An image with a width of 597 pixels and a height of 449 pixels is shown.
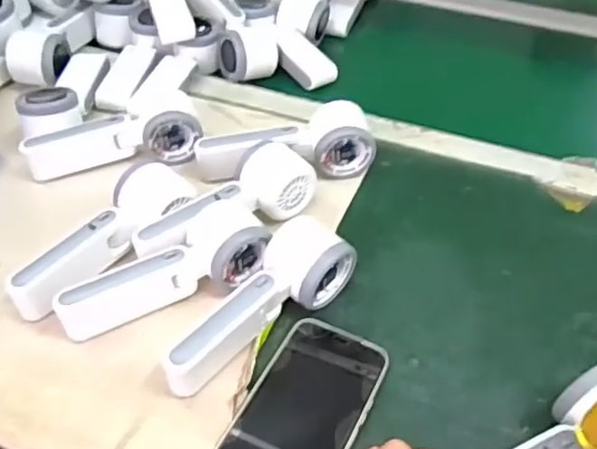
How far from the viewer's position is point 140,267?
0.463m

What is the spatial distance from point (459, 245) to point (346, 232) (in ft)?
0.330

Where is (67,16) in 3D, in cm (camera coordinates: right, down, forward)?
(-28.5, -25.6, 74.9)

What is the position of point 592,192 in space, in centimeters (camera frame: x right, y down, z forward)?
(28.2, -3.1, 58.3)

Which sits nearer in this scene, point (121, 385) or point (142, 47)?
point (121, 385)

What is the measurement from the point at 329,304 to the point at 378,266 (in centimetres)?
6.4

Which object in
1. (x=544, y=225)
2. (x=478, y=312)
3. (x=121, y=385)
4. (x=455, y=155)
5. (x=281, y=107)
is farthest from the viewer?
(x=281, y=107)

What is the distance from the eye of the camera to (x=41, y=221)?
0.570m

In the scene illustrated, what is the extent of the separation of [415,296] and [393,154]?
18.5 centimetres

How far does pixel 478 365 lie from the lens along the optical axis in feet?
1.470

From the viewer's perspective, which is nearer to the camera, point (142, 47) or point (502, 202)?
point (502, 202)

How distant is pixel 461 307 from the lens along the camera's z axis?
486 millimetres

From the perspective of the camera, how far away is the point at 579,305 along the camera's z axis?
19.33 inches

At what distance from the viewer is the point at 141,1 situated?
30.04 inches

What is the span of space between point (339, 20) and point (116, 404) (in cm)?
58.0

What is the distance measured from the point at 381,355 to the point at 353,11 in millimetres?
541

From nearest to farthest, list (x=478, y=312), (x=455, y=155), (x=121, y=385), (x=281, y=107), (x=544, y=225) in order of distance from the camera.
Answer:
(x=121, y=385)
(x=478, y=312)
(x=544, y=225)
(x=455, y=155)
(x=281, y=107)

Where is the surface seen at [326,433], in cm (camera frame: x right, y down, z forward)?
(1.8, 13.8, 40.4)

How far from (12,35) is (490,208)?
0.553m

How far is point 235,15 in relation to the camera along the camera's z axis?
2.394 feet

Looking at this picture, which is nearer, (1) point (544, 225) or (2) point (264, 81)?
(1) point (544, 225)

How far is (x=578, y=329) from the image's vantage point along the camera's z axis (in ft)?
1.558

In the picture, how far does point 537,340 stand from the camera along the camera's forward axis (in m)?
0.460
